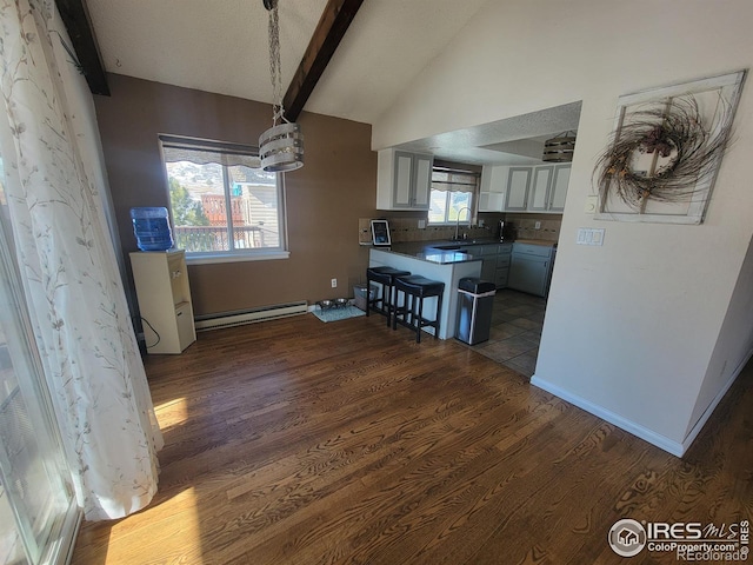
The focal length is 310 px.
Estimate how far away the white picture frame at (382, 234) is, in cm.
436.3
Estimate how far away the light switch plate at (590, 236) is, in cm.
207.2
